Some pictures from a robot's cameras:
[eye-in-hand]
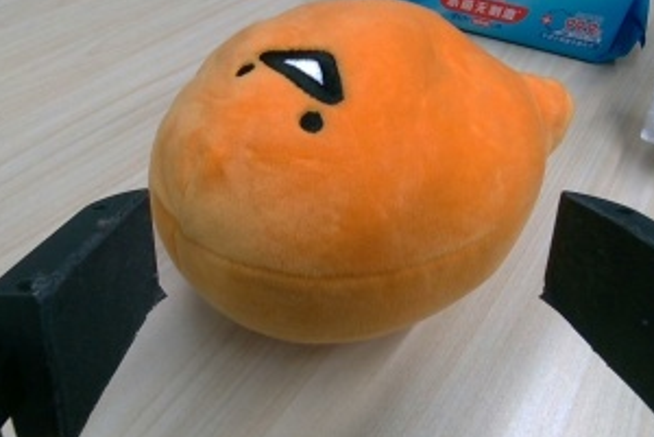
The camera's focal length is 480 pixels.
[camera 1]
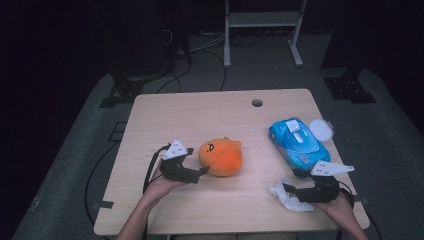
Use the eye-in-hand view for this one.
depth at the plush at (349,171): 12 cm
